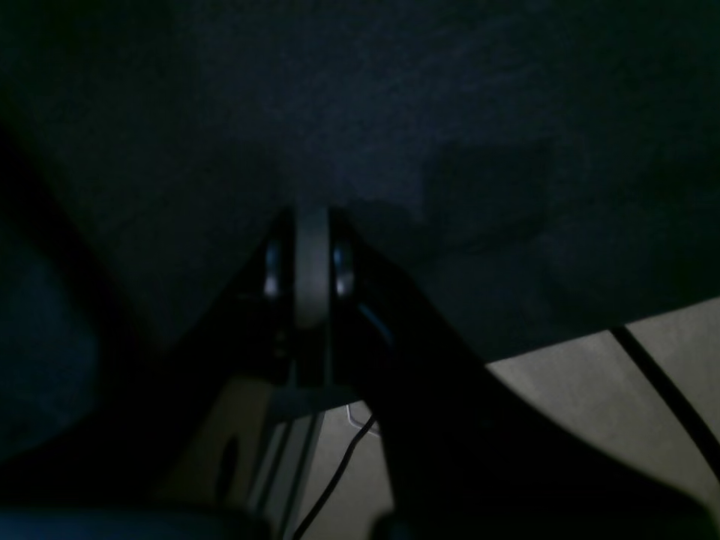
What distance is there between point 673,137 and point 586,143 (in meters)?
0.026

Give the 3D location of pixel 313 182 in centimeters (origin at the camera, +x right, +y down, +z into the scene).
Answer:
(-1.8, -3.3, 15.5)

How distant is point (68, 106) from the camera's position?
0.483 ft

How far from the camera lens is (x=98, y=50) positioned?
138 mm

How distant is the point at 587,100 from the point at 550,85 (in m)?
0.013

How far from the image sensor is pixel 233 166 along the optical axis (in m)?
0.155

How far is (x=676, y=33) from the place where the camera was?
0.129 metres

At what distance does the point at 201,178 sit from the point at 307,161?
0.044m

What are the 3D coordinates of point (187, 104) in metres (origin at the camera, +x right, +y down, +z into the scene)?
(-0.064, -0.061, 0.146)

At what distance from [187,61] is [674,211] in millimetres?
177

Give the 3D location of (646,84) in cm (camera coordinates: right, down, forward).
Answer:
(8.8, -5.7, 13.5)

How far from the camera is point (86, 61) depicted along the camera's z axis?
140 mm

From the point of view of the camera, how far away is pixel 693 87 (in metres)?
0.135

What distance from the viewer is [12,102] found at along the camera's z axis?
0.485 feet

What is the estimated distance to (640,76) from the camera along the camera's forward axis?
0.440ft

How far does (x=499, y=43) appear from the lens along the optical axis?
13.3 centimetres

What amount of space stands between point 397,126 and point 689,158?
9.5cm

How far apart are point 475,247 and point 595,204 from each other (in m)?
0.042
